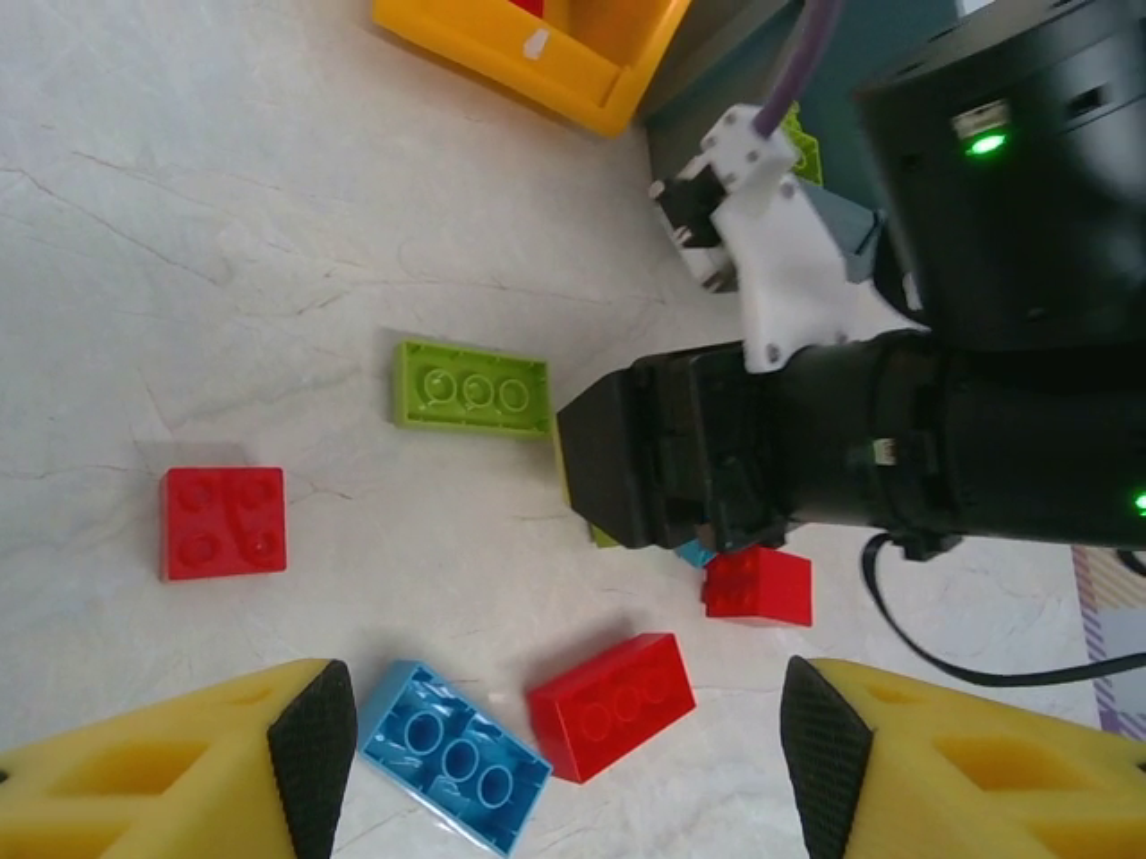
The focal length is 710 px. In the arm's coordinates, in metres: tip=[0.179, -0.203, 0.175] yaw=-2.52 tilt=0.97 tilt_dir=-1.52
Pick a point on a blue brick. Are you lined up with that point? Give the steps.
Blue brick: pixel (423, 734)
Spot straight below the gripper: (244, 676)
Gap right in the image ~ 0.050 m
Gap up in the image ~ -0.018 m
Image right, in the arm's axes = (cos(yaw), sin(yaw)) = (cos(-2.52), sin(-2.52)) = (-0.813, -0.582)
Image up, in the arm's axes = (-sin(yaw), cos(yaw)) = (0.582, -0.813)
Move = gap right * image right + gap up * image up = 0.050 * (-0.813, -0.582) + (-0.018) * (0.582, -0.813) = (-0.051, -0.014) m
Target = tip + move = (0.179, -0.203) + (-0.051, -0.014) = (0.128, -0.217) m
Length of the move = sqrt((-0.051)**2 + (-0.014)**2) = 0.053 m
Lined up (within 0.02 m)? 0.053 >= 0.02, so no
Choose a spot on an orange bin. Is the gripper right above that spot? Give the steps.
Orange bin: pixel (586, 58)
Spot straight below the gripper: (244, 676)
Gap right in the image ~ 0.094 m
Gap up in the image ~ 0.251 m
Image right, in the arm's axes = (cos(yaw), sin(yaw)) = (cos(-2.52), sin(-2.52)) = (-0.813, -0.582)
Image up, in the arm's axes = (-sin(yaw), cos(yaw)) = (0.582, -0.813)
Move = gap right * image right + gap up * image up = 0.094 * (-0.813, -0.582) + 0.251 * (0.582, -0.813) = (0.070, -0.259) m
Target = tip + move = (0.179, -0.203) + (0.070, -0.259) = (0.249, -0.462) m
Length of the move = sqrt(0.070**2 + (-0.259)**2) = 0.268 m
Lined up (within 0.02 m)? 0.268 >= 0.02, so no
